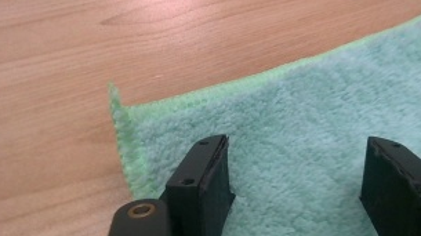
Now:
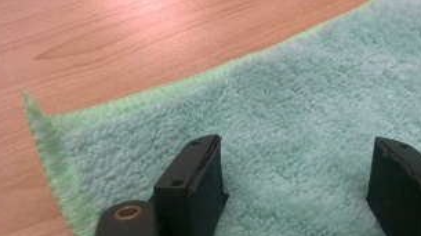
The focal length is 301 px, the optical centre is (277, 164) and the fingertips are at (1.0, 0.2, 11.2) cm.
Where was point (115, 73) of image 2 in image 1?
[175, 46]
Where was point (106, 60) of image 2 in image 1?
[167, 32]
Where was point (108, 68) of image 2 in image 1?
[169, 40]
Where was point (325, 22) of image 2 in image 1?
[373, 35]
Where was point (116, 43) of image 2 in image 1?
[177, 17]
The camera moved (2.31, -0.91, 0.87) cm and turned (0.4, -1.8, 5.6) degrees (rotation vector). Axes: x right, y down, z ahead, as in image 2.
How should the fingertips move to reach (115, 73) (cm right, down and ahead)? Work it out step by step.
Match in image 1: (175, 46)
Lens distortion: small
Without the rotation = (175, 46) rotated by (-0.4, 1.8, -5.6) degrees = (175, 60)
Parallax in x = 175 - 115 = 60 px
Pixels from centre = 175 - 277 = -102 px
Depth = (focal length × move right - pixels from centre × move ahead) / parallax = (301 × 2.31 - (-102) × 0.87) / 60 = (695.31 - (-88.74)) / 60 = 784.05 / 60 = 13.1 cm
Right of the camera = (x - centre x) × depth / focal length = (115 - 277) × 13.1 / 301 = -7.1 cm
Down from the camera = (y - centre y) × depth / focal length = (73 - 164) × 13.1 / 301 = -4.0 cm
Offset = (right, down, depth) - fingertips = (-7.1, -4.0, 13.1) - (1.0, 0.2, 11.2) = (-8.1, -4.2, 1.9) cm
If I closed now, would that point be between the fingertips? no
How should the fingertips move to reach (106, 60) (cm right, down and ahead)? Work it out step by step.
Match in image 1: (167, 32)
Lens distortion: small
Without the rotation = (167, 32) rotated by (-0.4, 1.8, -5.6) degrees = (166, 47)
Parallax in x = 166 - 106 = 60 px
Pixels from centre = 166 - 277 = -111 px
Depth = (focal length × move right - pixels from centre × move ahead) / parallax = (301 × 2.31 - (-111) × 0.87) / 60 = (695.31 - (-96.57)) / 60 = 791.88 / 60 = 13.2 cm
Right of the camera = (x - centre x) × depth / focal length = (106 - 277) × 13.2 / 301 = -7.5 cm
Down from the camera = (y - centre y) × depth / focal length = (60 - 164) × 13.2 / 301 = -4.6 cm
Offset = (right, down, depth) - fingertips = (-7.5, -4.6, 13.2) - (1.0, 0.2, 11.2) = (-8.5, -4.8, 2.0) cm
If I closed now, would that point be between the fingertips? no
